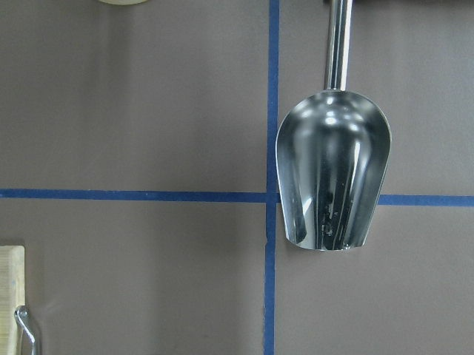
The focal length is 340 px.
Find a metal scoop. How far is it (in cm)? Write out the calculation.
Location: (333, 173)
Edges: (280, 125), (388, 125)
Size in the image = 388 - 280 = 108 px
True size ≈ 9.0 cm
Distance from the camera = focal length * true size / size in the image = 340 * 9.0 / 108 = 28.3 cm
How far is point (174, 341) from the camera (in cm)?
34.5
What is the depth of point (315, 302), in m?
0.33
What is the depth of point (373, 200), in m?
0.30
